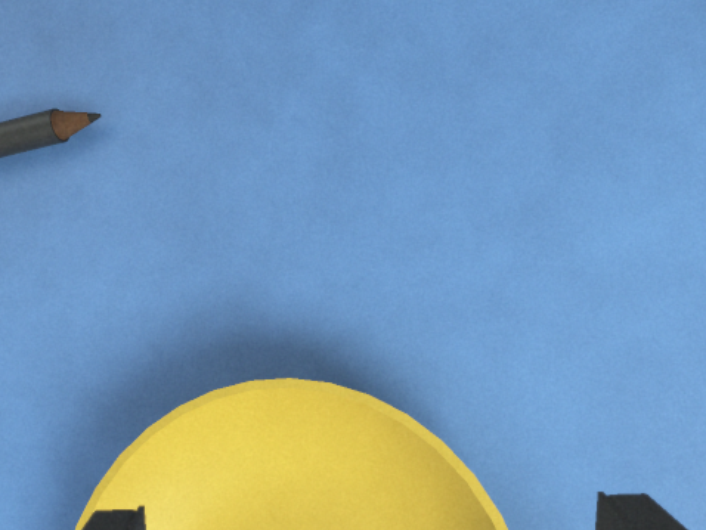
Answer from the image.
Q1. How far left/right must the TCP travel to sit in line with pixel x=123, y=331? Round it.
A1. Left by 8 cm.

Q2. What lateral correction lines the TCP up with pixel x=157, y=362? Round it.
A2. Left by 6 cm.

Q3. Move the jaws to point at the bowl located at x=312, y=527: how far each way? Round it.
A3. Left by 1 cm and down by 7 cm.

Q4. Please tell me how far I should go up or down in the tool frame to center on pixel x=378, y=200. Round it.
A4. Up by 4 cm.

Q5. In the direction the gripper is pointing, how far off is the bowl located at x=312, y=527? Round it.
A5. 11 cm.

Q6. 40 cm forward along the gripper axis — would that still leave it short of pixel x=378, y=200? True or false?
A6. False.

